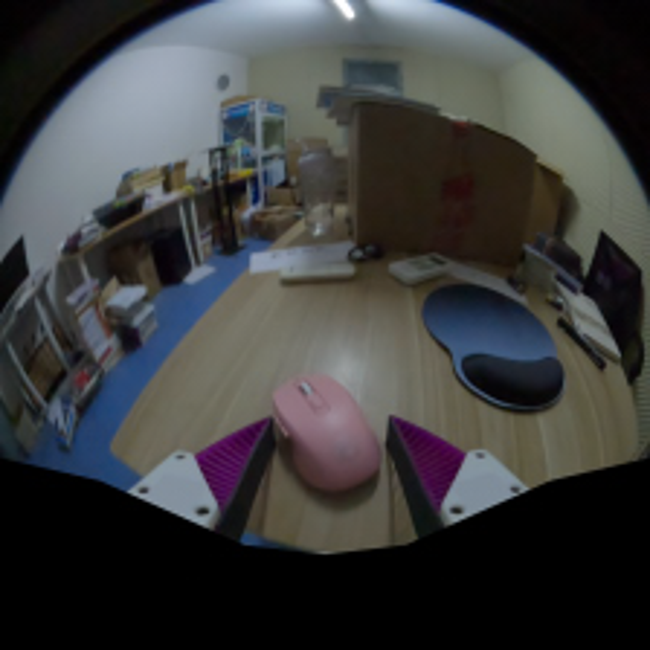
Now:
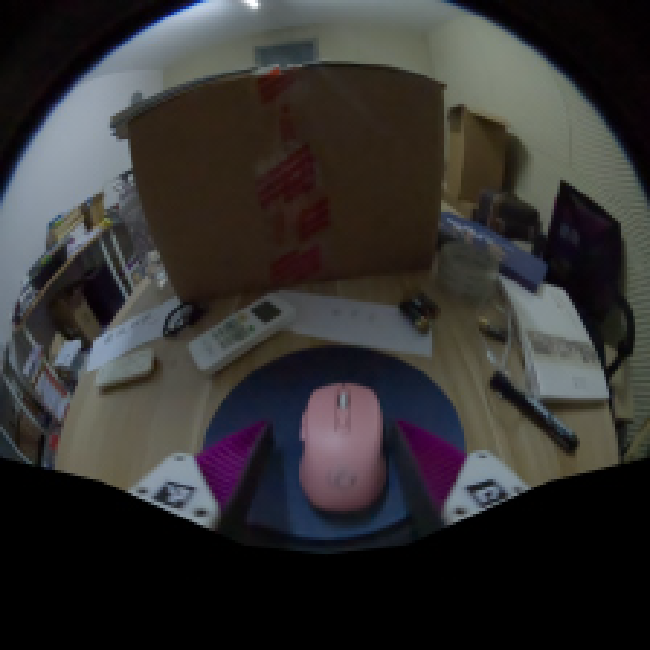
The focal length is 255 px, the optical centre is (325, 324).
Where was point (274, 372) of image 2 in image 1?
[453, 290]
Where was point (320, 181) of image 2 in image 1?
[474, 194]
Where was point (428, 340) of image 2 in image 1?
[524, 298]
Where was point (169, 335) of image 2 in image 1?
[356, 260]
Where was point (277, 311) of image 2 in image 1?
[442, 262]
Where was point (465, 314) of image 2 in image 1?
[539, 294]
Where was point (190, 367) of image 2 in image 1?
[388, 279]
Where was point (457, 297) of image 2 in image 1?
[533, 285]
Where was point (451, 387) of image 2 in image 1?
[540, 319]
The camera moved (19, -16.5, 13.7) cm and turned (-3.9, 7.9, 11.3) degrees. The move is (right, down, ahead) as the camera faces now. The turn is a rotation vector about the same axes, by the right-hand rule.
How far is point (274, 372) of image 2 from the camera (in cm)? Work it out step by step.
In image 1: (453, 290)
Lens distortion: too large to triangulate
Depth by eye ≈ 25.3 cm
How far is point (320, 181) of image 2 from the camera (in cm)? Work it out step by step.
In image 1: (474, 194)
Lens distortion: too large to triangulate
Depth by eye ≈ 27.0 cm
